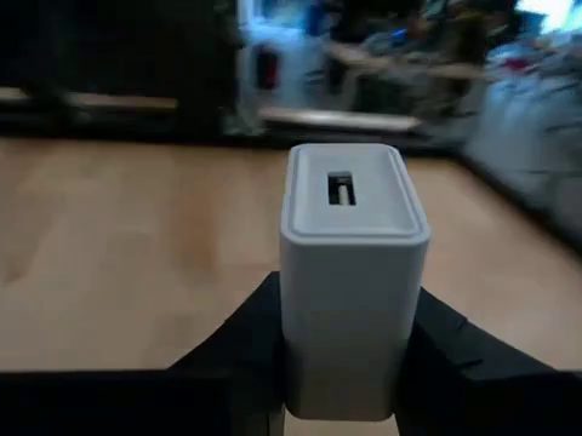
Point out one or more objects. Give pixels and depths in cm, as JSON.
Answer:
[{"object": "white charger block", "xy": [354, 262], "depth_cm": 6.3}]

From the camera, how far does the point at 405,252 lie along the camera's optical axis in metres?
0.062

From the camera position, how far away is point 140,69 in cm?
47.1

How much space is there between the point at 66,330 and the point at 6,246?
10.0 centimetres

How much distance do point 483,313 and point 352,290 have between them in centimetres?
25.9

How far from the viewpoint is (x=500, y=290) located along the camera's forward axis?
30.7cm

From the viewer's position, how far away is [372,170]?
0.078 metres

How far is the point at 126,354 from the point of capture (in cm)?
21.8

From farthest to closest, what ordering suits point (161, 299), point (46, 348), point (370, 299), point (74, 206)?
point (74, 206), point (161, 299), point (46, 348), point (370, 299)

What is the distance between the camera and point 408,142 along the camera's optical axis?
543 mm

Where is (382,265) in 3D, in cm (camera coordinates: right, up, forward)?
(1.5, -0.8, 6.3)

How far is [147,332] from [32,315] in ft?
0.226

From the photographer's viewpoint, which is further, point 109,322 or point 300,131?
point 300,131

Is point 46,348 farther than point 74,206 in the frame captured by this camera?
No

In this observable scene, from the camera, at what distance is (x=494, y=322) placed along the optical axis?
275mm

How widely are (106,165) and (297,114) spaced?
25.9cm

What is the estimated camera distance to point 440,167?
0.513m

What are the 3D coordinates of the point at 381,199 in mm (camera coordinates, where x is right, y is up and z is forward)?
(16, 3, 70)
